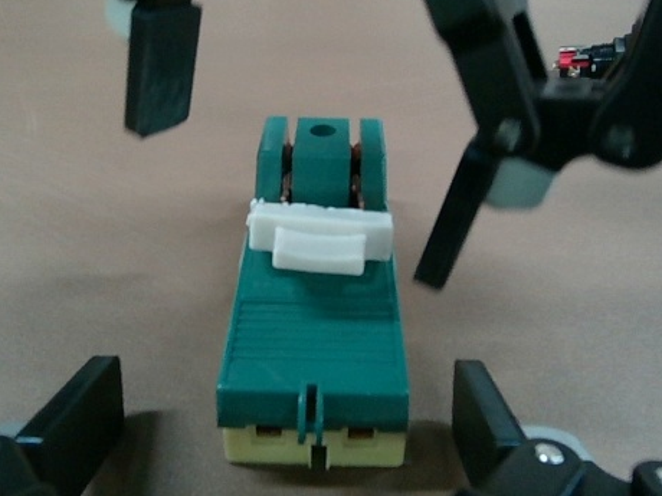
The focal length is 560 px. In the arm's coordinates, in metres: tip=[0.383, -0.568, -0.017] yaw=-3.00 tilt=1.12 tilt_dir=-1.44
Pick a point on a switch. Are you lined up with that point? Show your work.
Switch: pixel (317, 325)
Going straight down, the gripper lands at: (288, 390)
Error right in the image ≈ 0.008 m
Error up in the image ≈ -0.008 m, ignoring height (the point only appears above the landing spot because of the viewpoint)
Image right, in the arm's axes = (cos(yaw), sin(yaw)) = (cos(-3.00), sin(-3.00)) = (-0.990, -0.141)
Image up, in the arm's axes = (-sin(yaw), cos(yaw)) = (0.141, -0.990)
Move = error right * image right + error up * image up = 0.008 * (-0.990, -0.141) + (-0.008) * (0.141, -0.990) = (-0.009, 0.007) m
New position = tip + move = (0.383, -0.568) + (-0.009, 0.007) = (0.374, -0.561) m
Length of the move = sqrt((-0.009)^2 + 0.007^2) = 0.011 m
Lined up (within 0.02 m)? 0.011 < 0.02, so yes
